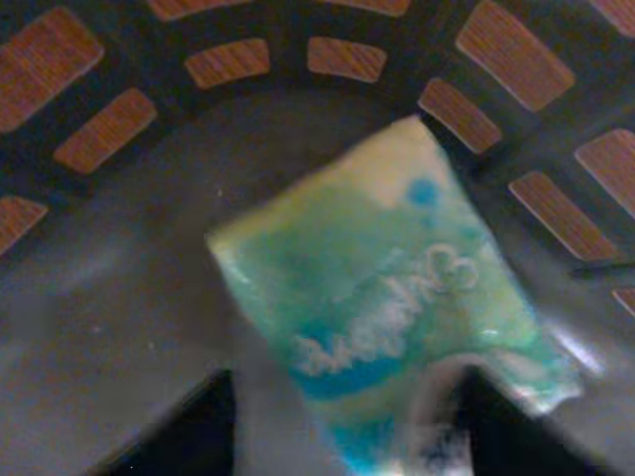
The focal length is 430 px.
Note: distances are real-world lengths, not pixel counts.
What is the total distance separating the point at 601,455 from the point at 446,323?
0.066 metres

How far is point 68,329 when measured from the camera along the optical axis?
0.109 meters

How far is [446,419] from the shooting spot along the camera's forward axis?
86 millimetres

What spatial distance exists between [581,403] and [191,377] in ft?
0.334

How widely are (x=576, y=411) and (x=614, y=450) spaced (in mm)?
15

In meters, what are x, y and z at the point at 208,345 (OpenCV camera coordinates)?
(-0.027, 0.027, 0.109)

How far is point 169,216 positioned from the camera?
0.110 m

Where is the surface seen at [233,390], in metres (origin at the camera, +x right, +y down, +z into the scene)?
(-0.016, 0.030, 0.086)

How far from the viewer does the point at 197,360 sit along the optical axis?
0.359 ft

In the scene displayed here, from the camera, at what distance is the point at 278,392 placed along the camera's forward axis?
10.9 centimetres

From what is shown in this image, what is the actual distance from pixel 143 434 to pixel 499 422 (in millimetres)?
85

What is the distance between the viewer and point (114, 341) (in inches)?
4.31

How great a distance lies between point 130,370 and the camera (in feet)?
0.358

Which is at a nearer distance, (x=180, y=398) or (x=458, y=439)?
(x=458, y=439)

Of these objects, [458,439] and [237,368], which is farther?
[237,368]

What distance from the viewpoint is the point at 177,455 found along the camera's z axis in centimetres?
6.2

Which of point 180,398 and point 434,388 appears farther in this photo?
point 180,398

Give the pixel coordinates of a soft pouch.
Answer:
(379, 291)
